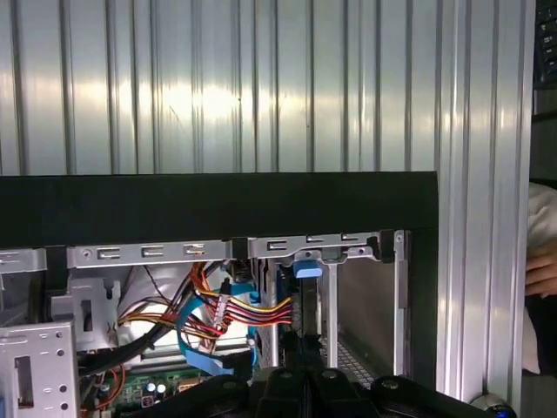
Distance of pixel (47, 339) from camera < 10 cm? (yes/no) No
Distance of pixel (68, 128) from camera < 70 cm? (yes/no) Yes
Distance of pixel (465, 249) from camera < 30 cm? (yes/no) No
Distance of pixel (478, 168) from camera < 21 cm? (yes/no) No
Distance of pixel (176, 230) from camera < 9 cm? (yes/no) No
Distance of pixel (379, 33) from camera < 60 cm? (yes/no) Yes
